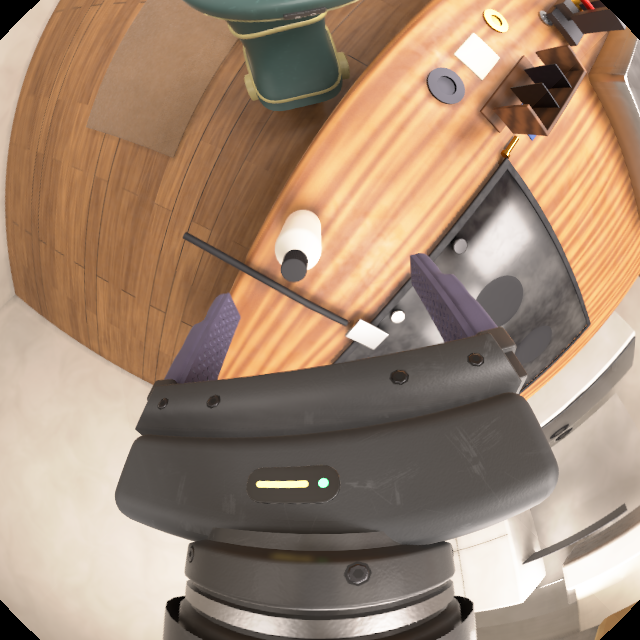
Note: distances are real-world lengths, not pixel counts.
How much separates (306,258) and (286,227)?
78mm

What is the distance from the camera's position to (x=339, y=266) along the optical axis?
0.513m

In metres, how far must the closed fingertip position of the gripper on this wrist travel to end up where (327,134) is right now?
0.364

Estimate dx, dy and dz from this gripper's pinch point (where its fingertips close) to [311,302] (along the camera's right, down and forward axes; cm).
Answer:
(-1.7, -1.7, 38.3)

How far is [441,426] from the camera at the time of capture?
4.5cm

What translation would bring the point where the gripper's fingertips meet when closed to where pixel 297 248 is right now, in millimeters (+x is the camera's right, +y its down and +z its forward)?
(-29, -73, 170)

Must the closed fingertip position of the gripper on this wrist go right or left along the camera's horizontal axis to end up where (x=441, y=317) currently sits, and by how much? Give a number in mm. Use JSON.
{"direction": "right", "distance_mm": 54}

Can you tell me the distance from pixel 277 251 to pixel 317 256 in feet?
0.185

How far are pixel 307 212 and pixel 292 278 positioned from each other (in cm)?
18.3

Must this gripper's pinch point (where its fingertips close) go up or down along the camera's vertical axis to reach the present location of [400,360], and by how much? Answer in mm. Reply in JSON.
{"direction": "down", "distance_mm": 30}

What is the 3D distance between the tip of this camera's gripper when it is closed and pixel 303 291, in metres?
0.400

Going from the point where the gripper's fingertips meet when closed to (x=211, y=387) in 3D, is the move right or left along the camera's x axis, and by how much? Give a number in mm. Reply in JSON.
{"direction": "left", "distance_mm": 32}

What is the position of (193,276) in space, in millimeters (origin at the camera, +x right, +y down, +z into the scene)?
(-805, -277, 1478)

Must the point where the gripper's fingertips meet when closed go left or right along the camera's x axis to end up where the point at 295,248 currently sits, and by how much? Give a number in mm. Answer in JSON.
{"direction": "left", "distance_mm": 31}

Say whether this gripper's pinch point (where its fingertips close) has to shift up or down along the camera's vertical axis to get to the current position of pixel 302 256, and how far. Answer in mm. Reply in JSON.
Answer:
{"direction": "up", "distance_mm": 58}

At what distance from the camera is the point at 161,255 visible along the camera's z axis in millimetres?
1379

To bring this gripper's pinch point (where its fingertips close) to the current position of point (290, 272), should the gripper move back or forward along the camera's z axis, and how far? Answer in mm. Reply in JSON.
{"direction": "forward", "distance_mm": 151}

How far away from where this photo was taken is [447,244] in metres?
0.459

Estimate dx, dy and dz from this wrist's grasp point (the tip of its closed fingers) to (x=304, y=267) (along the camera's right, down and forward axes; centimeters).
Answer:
(-1.8, -4.2, 14.7)

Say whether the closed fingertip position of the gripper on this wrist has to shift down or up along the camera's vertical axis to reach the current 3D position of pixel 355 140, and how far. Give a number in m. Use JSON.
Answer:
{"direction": "up", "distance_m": 0.291}
